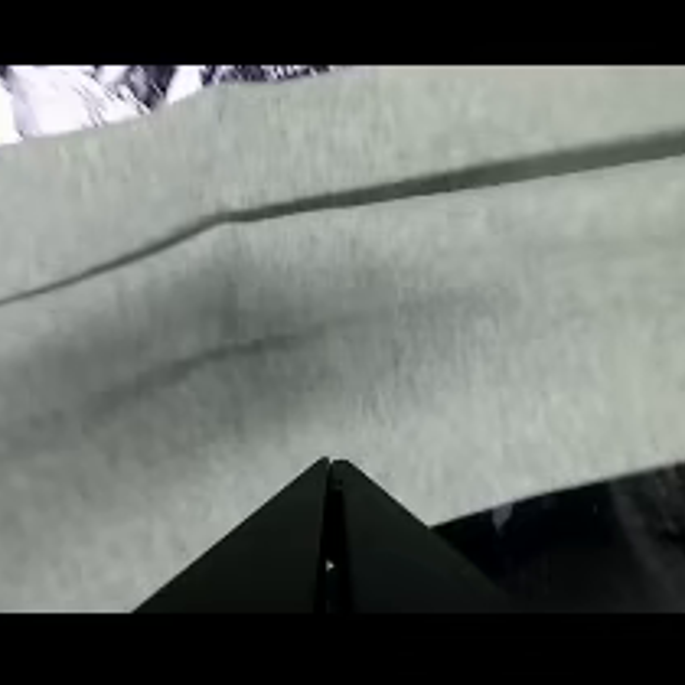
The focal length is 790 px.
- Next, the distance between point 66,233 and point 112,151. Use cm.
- 3.4 cm
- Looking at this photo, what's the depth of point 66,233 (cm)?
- 27.0 cm
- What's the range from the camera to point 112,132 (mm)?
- 277 mm
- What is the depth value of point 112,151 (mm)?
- 277 mm
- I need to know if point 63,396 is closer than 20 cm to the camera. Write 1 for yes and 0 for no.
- 0
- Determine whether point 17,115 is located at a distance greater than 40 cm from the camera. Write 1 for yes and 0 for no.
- 0
